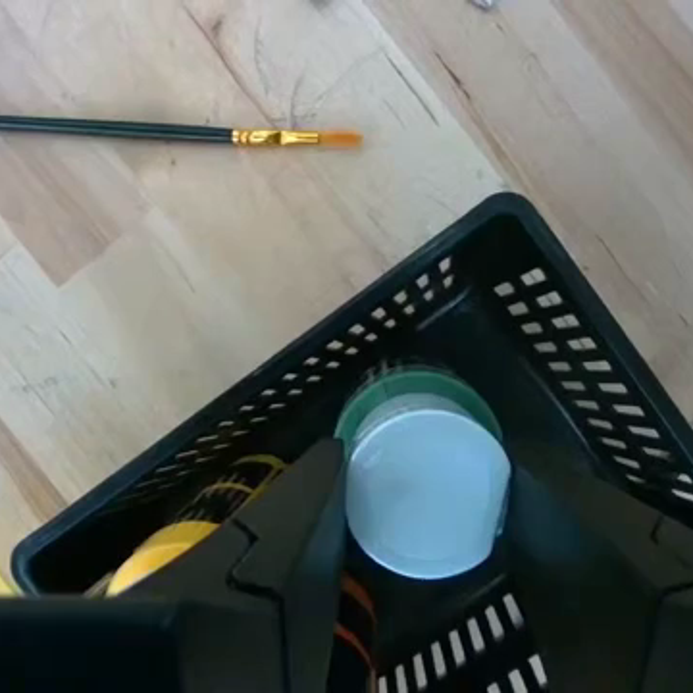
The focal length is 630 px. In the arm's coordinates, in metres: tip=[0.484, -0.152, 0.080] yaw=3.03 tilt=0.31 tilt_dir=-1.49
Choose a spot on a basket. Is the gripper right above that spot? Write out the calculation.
Basket: pixel (486, 307)
Where the gripper would land: (427, 461)
Error right in the picture ≈ 0.020 m
Error up in the picture ≈ 0.029 m
Picture right, in the arm's axes = (cos(yaw), sin(yaw)) = (cos(3.03), sin(3.03)) = (-0.994, 0.111)
Picture up, in the arm's axes = (-sin(yaw), cos(yaw)) = (-0.111, -0.994)
Move = error right × picture right + error up × picture up = 0.020 × (-0.994, 0.111) + 0.029 × (-0.111, -0.994) = (-0.023, -0.027) m
Target = tip + move = (0.484, -0.152) + (-0.023, -0.027) = (0.461, -0.179) m
Distance to move = √((-0.023)² + (-0.027)²) = 0.035 m
Lined up (within 0.02 m)? 0.035 ≥ 0.02, so no
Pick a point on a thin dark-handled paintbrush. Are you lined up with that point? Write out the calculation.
Thin dark-handled paintbrush: pixel (20, 124)
Where the gripper would land: (427, 461)
Error right in the picture ≈ -0.129 m
Error up in the picture ≈ 0.088 m
Picture right, in the arm's axes = (cos(yaw), sin(yaw)) = (cos(3.03), sin(3.03)) = (-0.994, 0.111)
Picture up, in the arm's axes = (-sin(yaw), cos(yaw)) = (-0.111, -0.994)
Move = error right × picture right + error up × picture up = -0.129 × (-0.994, 0.111) + 0.088 × (-0.111, -0.994) = (0.118, -0.102) m
Target = tip + move = (0.484, -0.152) + (0.118, -0.102) = (0.602, -0.254) m
Distance to move = √(0.118² + (-0.102)²) = 0.156 m
Lined up (within 0.02 m)? 0.156 ≥ 0.02, so no
